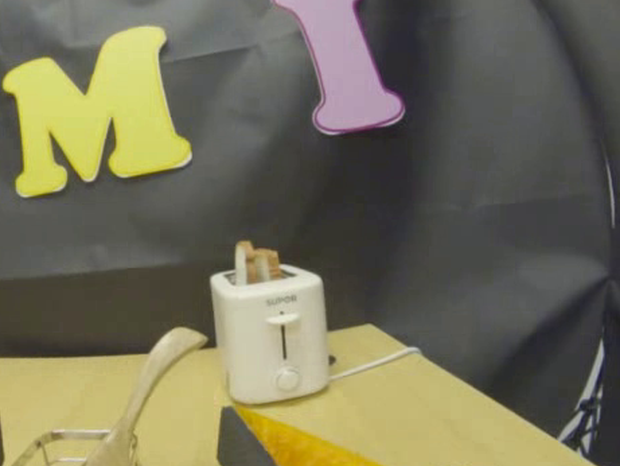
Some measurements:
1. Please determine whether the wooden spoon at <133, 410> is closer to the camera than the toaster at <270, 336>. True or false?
True
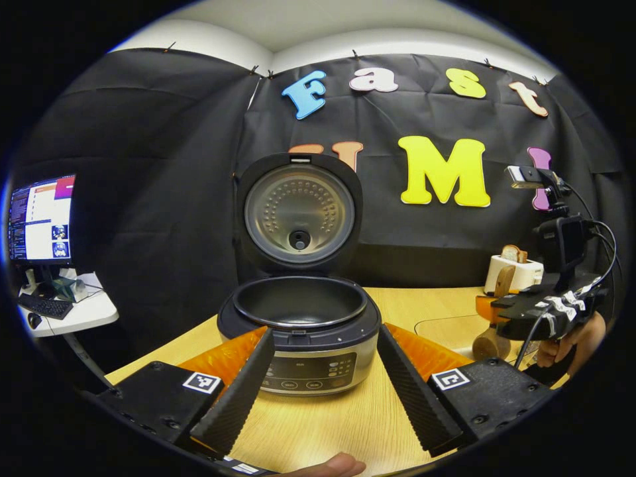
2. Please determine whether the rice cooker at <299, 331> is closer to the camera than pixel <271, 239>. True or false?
True
